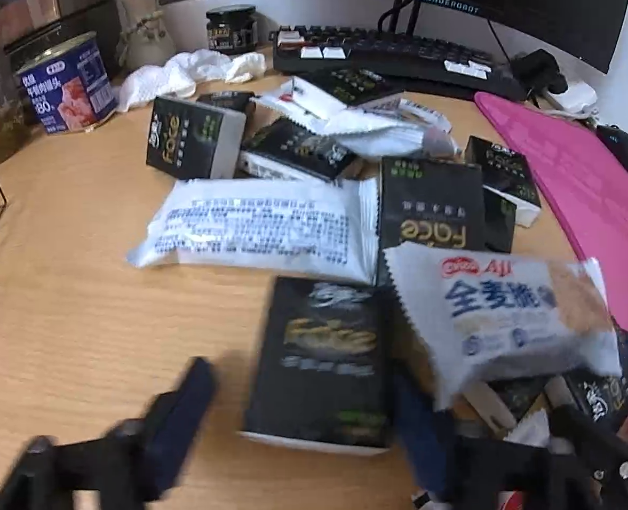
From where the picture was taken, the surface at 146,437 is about 6.3 cm away.
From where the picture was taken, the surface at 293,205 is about 13.9 cm away.
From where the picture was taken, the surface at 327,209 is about 13.9 cm away.
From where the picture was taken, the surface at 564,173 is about 22.8 cm away.
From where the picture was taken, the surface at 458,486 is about 5.4 cm away.
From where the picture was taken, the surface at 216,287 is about 14.4 cm away.
